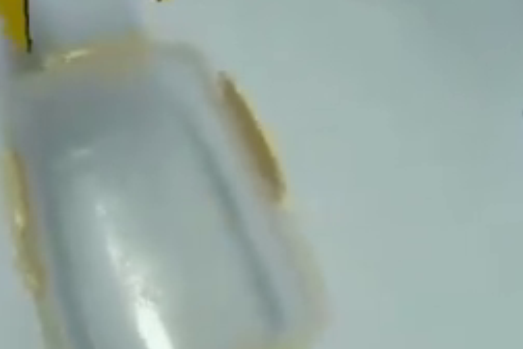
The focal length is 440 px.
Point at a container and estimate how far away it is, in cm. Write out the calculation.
Pixel: (164, 258)
Edge pixels: (26, 275), (285, 186)
Size in the image = √((285 - 26)² + (275 - 186)²) = 274 px
Real size ≈ 16.1 cm
Distance from the camera = focal length × real size / size in the image = 440 × 16.1 / 274 = 25.9 cm
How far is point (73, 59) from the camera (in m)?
0.301
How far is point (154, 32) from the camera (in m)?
0.319
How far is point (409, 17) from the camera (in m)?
0.367
